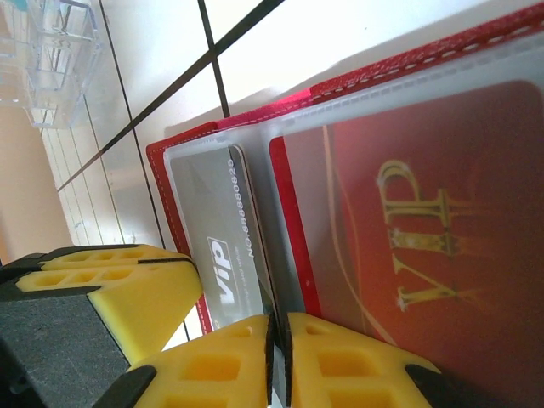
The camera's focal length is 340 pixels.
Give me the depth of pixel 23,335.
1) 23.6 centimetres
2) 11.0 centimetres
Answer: 2
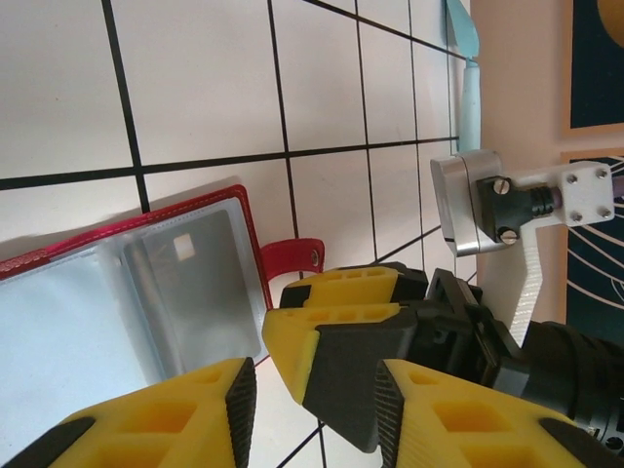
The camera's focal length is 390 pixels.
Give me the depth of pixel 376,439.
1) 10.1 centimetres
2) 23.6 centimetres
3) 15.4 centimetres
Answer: 3
